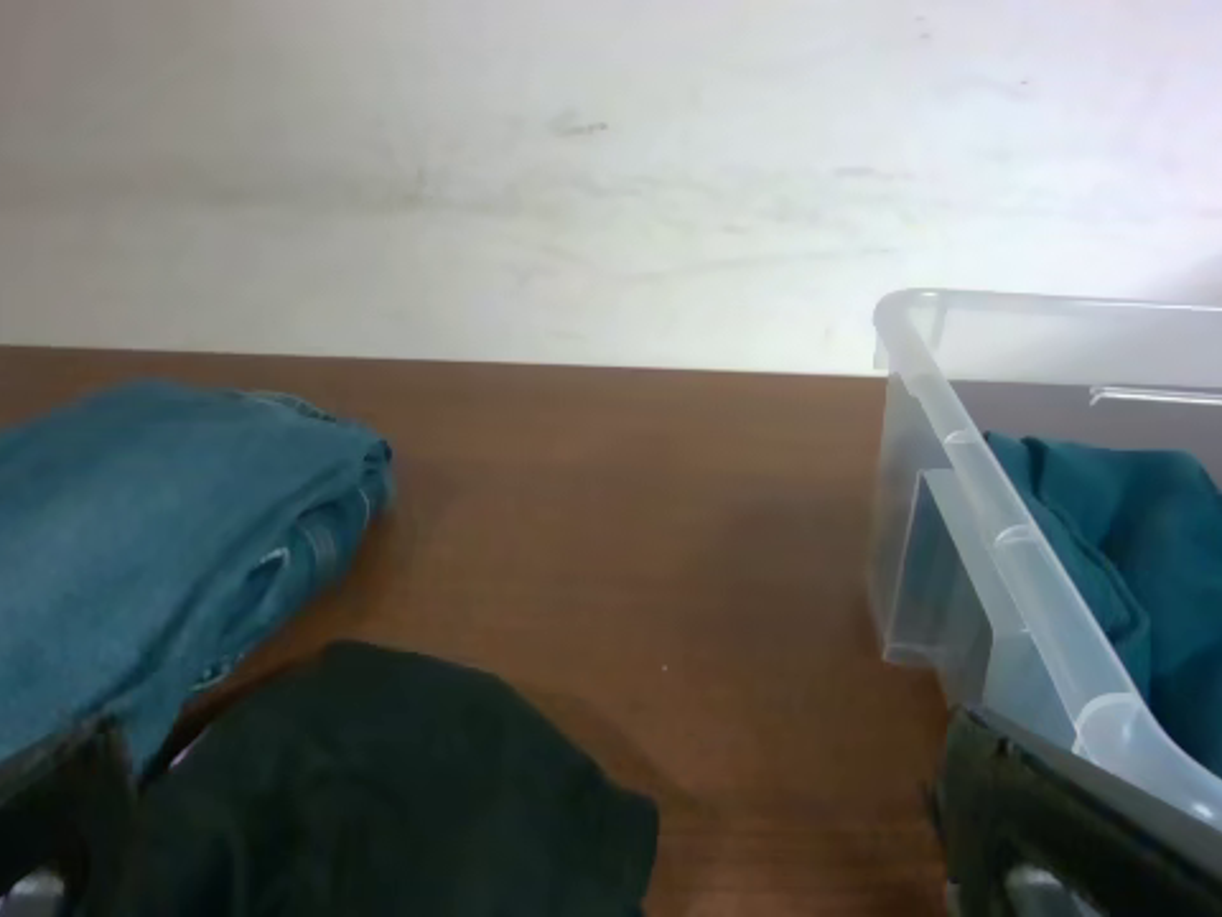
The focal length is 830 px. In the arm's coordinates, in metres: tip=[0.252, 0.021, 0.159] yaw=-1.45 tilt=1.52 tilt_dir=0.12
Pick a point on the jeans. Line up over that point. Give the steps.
Jeans: pixel (6, 589)
Going straight down, the gripper lands: below the picture
Error right in the picture ≈ -0.197 m
Error up in the picture ≈ 0.175 m
Picture right, in the arm's axes = (cos(yaw), sin(yaw)) = (cos(-1.45), sin(-1.45)) = (0.121, -0.993)
Picture up, in the arm's axes = (-sin(yaw), cos(yaw)) = (0.993, 0.121)
Move = error right × picture right + error up × picture up = -0.197 × (0.121, -0.993) + 0.175 × (0.993, 0.121) = (0.150, 0.217) m
Target = tip + move = (0.252, 0.021) + (0.150, 0.217) = (0.402, 0.238) m
Length of the move = √(0.150² + 0.217²) = 0.264 m
Lined up before moving (within 0.02 m)? 0.264 ≥ 0.02, so no
